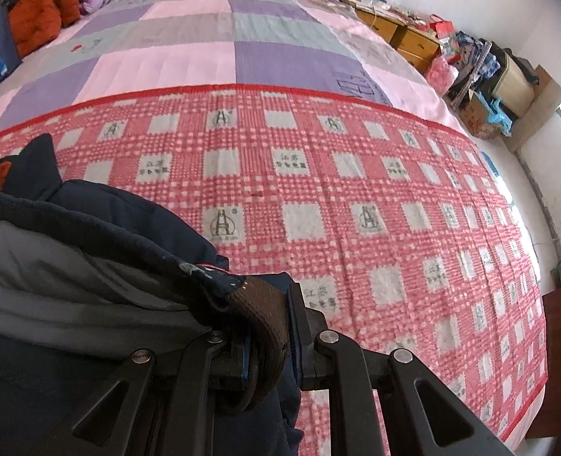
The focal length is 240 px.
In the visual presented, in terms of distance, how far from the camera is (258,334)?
0.258 ft

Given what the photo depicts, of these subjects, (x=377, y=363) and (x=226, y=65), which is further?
(x=226, y=65)

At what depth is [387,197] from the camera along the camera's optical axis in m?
0.30

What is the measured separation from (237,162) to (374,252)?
18.5cm

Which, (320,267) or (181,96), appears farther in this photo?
(181,96)

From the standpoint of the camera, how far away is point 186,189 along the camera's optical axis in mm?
244

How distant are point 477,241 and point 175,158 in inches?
18.57

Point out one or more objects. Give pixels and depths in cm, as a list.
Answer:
- blanket (360,196): 28.9 cm

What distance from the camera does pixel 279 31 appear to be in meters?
0.51

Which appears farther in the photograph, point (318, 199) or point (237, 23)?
point (237, 23)

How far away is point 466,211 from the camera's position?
0.34 m

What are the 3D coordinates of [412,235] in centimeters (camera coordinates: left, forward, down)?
(-17.0, 28.1, 1.0)

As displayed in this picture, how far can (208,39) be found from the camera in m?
0.43

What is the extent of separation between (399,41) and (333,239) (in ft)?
6.26

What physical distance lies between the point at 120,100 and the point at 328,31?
696mm

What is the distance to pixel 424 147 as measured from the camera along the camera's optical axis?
0.39m

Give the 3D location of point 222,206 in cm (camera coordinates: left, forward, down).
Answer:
(5.9, 24.3, -2.2)

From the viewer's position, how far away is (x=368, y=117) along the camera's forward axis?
379mm
